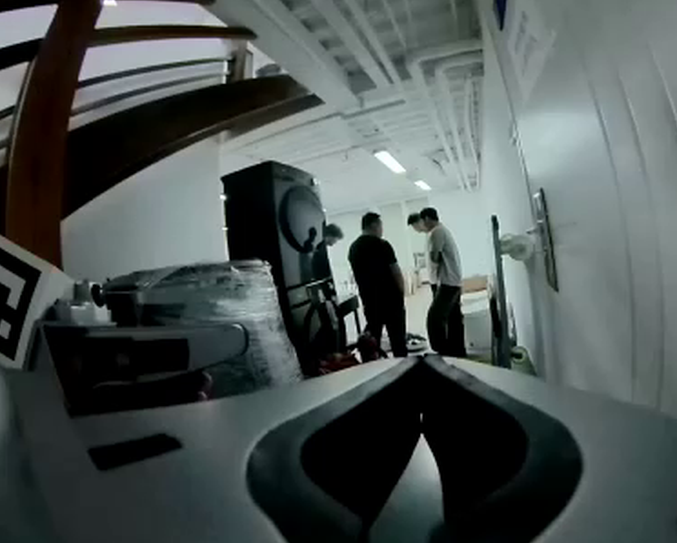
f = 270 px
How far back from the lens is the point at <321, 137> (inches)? Depth: 125.6 in.
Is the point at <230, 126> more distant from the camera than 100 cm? Yep.
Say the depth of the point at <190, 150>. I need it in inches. Somewhere near 101.5 in.
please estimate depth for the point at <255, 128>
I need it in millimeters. The depth is 2541 mm.
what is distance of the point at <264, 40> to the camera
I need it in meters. The point at <264, 40> sits about 1.342 m away.
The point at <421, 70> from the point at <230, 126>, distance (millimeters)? Just about 1935 mm.
